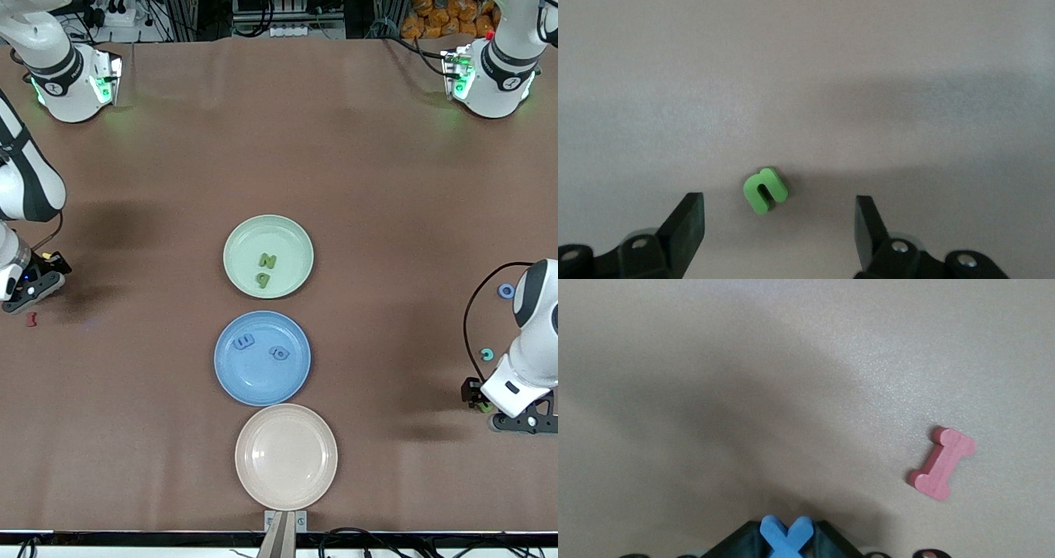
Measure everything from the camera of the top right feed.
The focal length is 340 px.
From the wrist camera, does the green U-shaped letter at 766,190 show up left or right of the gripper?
Left for the green U-shaped letter at 766,190.

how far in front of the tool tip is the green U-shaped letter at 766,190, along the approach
Something like 5.6 centimetres.

